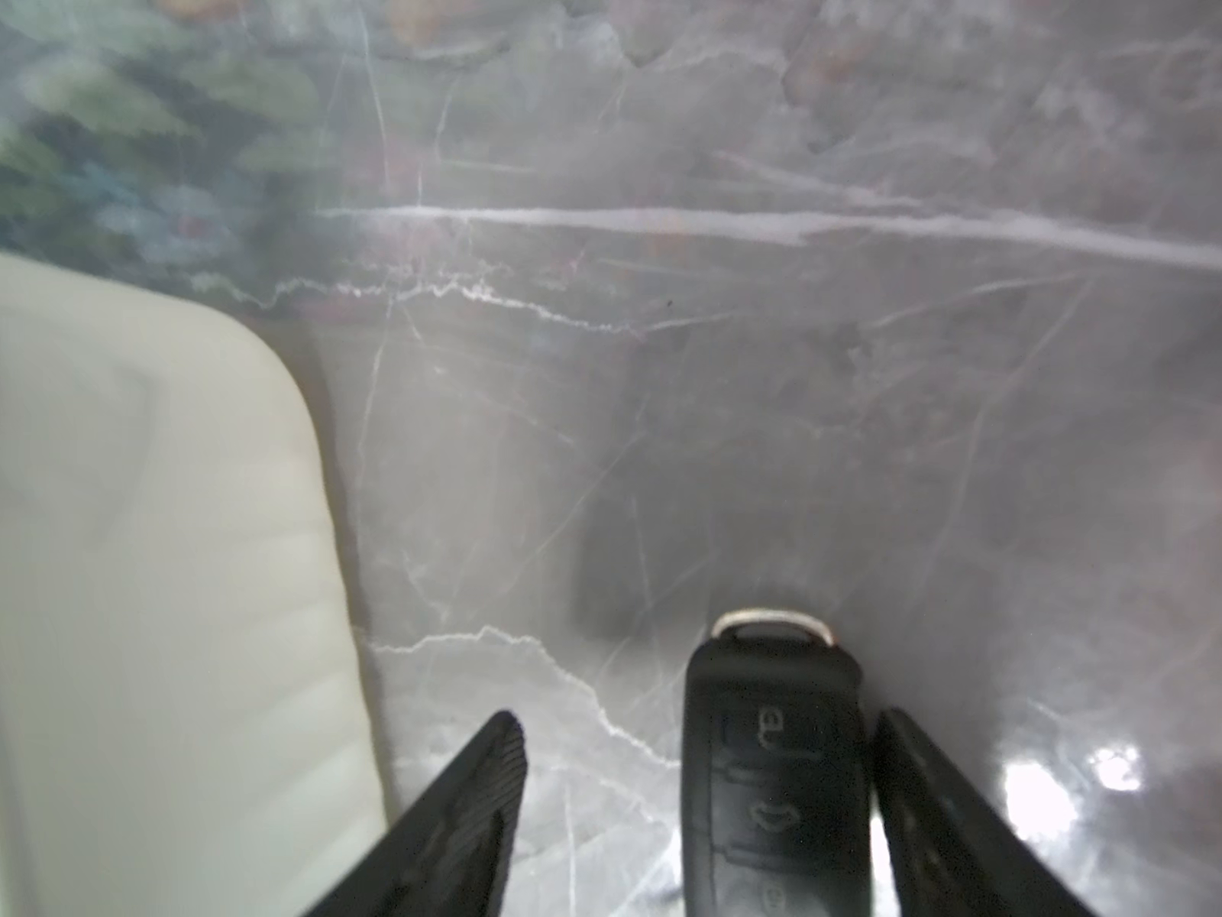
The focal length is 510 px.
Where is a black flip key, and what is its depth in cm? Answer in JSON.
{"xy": [774, 756], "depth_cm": 8.6}
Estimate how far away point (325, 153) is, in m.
0.127
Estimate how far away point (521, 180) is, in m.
0.112
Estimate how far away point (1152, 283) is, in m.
0.081
